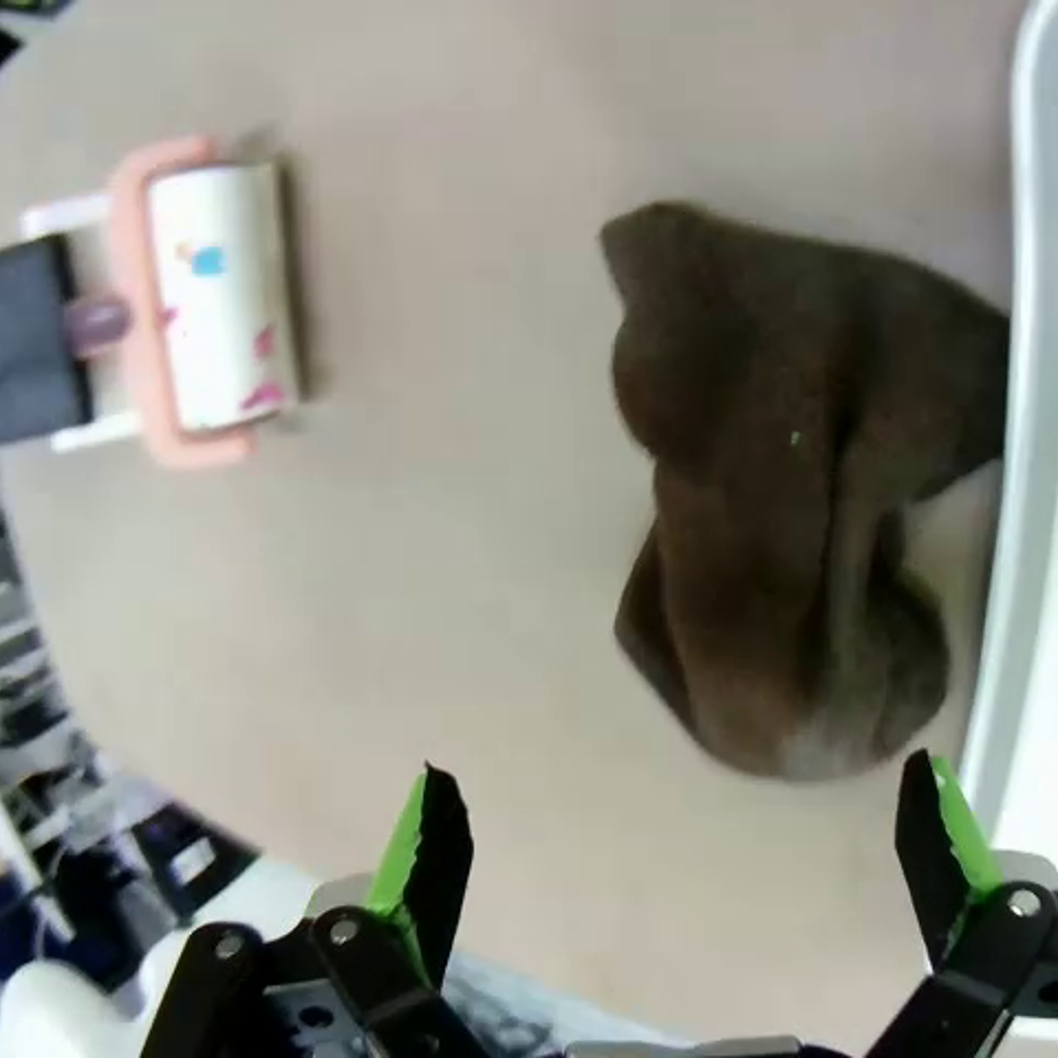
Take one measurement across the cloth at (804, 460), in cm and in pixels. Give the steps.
Actual size: about 15.6 cm
Edges: (804, 239), (804, 781)
Apparent size = 781 - 239 = 542 px
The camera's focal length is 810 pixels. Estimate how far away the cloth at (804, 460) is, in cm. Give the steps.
Distance = focal length * actual size / apparent size = 810 * 15.6 / 542 = 23.3 cm
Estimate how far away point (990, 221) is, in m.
0.195
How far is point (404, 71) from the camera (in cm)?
25.4
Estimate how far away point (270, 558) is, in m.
0.379
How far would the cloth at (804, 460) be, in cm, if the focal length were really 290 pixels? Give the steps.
Distance = focal length * actual size / apparent size = 290 * 15.6 / 542 = 8.3 cm
